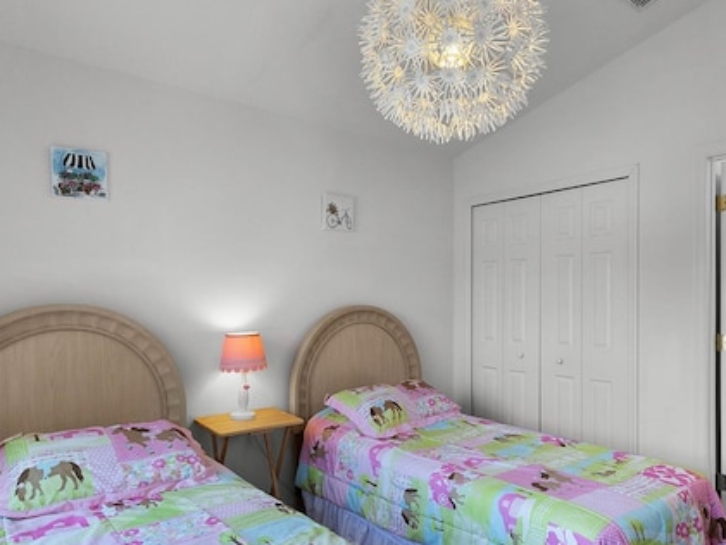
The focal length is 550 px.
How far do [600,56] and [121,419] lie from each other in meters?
3.38

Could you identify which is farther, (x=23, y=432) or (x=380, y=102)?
(x=23, y=432)

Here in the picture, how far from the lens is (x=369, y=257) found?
3810mm

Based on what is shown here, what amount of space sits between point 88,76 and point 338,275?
1.77 meters

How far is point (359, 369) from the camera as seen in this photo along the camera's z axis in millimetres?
3632

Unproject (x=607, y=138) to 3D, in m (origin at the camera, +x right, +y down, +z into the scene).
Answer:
(1.51, -0.81, 3.38)

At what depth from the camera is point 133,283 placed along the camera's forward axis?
2.84 meters

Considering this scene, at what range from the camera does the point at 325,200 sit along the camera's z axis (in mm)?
3593

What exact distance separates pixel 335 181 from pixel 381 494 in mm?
2009

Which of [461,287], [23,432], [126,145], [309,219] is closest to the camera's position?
[23,432]

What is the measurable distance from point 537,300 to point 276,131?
2042mm

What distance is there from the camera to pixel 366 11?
9.13 ft

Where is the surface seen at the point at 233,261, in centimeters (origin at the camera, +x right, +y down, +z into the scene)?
(-75, -6, 319)

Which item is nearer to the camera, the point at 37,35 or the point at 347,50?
the point at 37,35

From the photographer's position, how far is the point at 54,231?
2.64m

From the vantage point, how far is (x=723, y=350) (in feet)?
9.63

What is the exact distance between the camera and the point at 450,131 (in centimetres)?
204

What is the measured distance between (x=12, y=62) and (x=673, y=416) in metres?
3.81

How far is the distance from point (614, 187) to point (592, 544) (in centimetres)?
227

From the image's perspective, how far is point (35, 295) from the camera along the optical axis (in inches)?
101

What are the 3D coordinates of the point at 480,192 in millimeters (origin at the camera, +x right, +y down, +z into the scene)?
(881, -592, 4117)

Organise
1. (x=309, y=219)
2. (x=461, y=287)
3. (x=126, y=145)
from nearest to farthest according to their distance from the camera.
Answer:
(x=126, y=145) → (x=309, y=219) → (x=461, y=287)

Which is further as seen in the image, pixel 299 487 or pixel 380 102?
pixel 299 487
